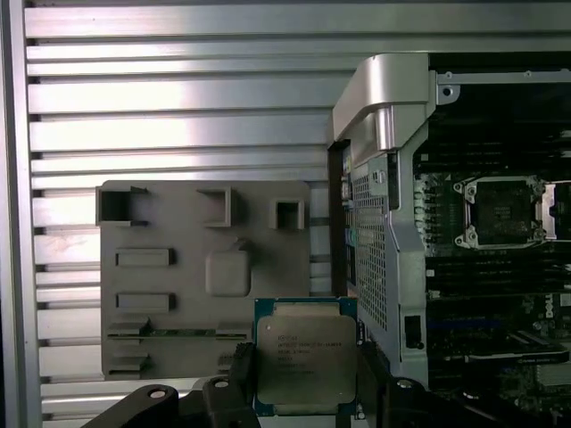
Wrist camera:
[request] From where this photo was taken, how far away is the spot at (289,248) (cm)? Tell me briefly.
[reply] The spot at (289,248) appears at a camera distance of 37.3cm.
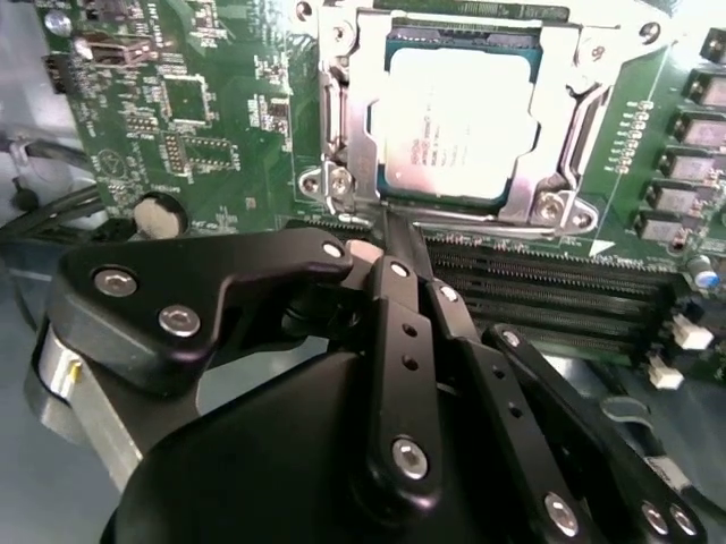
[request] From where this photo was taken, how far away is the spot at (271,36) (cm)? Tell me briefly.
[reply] The spot at (271,36) appears at a camera distance of 13.8cm.
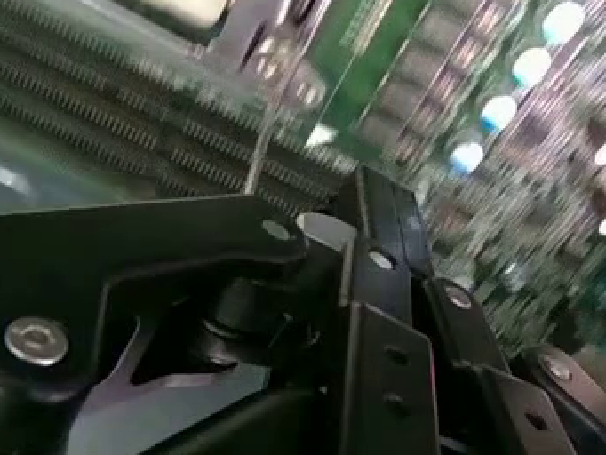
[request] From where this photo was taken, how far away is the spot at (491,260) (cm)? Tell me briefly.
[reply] The spot at (491,260) appears at a camera distance of 21.3cm.
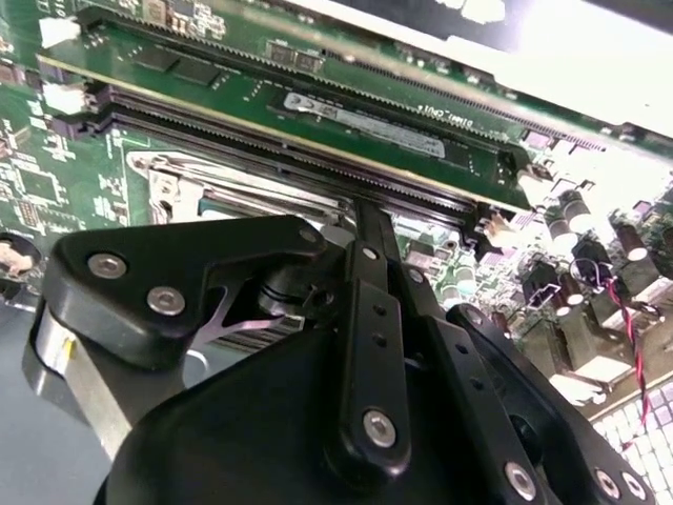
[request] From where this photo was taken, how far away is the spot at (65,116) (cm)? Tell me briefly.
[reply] The spot at (65,116) appears at a camera distance of 13.3cm.
